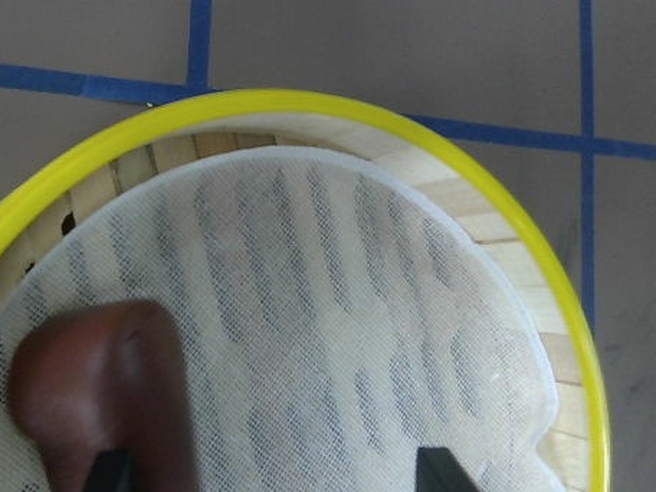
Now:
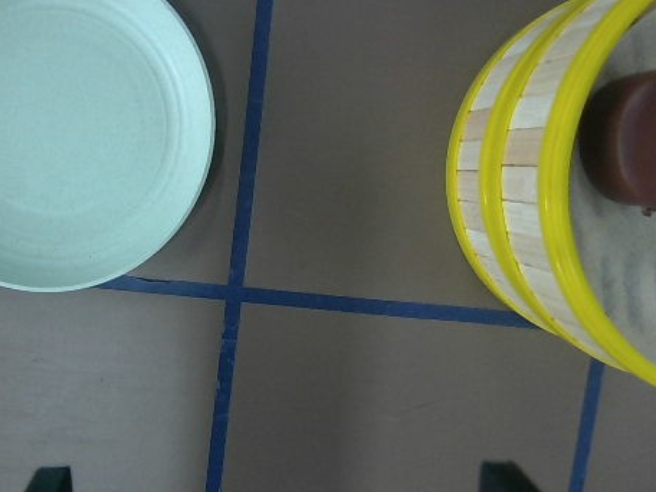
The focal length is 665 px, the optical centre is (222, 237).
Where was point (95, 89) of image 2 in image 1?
out of view
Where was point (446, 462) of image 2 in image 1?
out of view
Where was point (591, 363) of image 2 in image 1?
out of view
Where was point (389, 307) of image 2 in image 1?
out of view
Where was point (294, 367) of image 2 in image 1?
out of view
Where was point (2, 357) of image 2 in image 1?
out of view
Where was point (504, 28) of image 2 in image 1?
out of view
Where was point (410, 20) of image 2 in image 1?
out of view
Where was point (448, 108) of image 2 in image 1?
out of view
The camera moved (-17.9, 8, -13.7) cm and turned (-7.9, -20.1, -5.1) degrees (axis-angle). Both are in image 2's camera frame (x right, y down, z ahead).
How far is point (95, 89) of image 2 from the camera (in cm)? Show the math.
Same point in image 1: out of view, so can't triangulate
Depth by eye ≈ 41.2 cm
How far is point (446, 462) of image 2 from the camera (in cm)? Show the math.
Same point in image 1: out of view, so can't triangulate
Depth by eye ≈ 44.3 cm
